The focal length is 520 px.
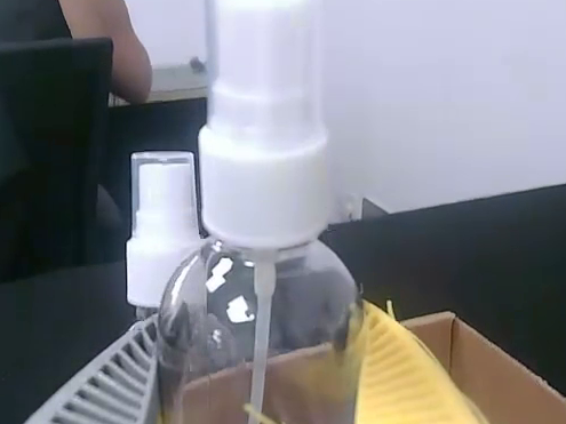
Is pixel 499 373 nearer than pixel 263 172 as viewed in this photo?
No

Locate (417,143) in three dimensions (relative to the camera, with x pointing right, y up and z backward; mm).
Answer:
(278, 141, -1094)

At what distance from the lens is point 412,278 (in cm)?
39.8

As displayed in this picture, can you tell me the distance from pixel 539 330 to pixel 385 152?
2.910 ft

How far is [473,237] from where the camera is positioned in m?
0.461

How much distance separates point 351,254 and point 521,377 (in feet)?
0.785

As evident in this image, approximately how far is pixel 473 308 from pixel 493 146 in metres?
0.620

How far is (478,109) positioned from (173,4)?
3.573ft

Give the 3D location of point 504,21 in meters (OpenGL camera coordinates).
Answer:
(0.350, 0.302, -0.851)

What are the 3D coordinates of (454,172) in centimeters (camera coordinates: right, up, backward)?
(32.5, 7.6, -101.0)

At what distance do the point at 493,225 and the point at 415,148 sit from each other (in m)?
0.643

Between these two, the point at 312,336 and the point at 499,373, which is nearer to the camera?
the point at 312,336

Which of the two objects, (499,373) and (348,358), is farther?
(499,373)

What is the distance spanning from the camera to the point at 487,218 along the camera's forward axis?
49.4 centimetres

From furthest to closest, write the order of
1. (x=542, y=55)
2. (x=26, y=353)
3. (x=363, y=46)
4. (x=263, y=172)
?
(x=363, y=46), (x=542, y=55), (x=26, y=353), (x=263, y=172)

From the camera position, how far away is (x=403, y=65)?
1.094 meters

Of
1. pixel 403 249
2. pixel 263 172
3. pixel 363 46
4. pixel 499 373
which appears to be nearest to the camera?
pixel 263 172

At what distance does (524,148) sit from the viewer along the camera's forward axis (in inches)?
33.73

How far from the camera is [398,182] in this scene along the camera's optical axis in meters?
1.177

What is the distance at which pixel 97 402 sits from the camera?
0.091 meters

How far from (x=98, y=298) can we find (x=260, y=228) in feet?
1.058

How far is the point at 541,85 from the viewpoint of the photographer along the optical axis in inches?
31.93

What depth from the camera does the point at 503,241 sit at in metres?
0.454
